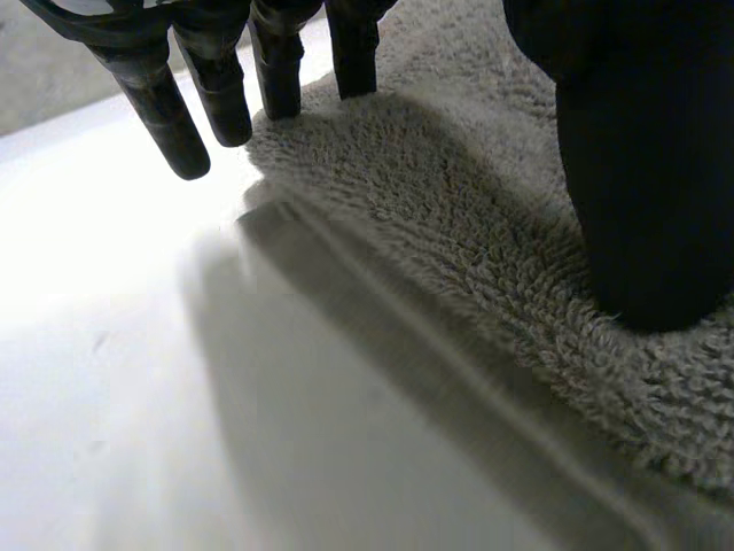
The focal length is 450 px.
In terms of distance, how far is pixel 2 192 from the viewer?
0.39 m

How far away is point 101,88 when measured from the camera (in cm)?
55.4

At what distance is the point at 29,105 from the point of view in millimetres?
531

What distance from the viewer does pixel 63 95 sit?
1.776 feet

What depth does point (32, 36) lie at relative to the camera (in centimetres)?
50.5

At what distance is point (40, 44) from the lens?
51.0 cm

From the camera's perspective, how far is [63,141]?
45.1 cm
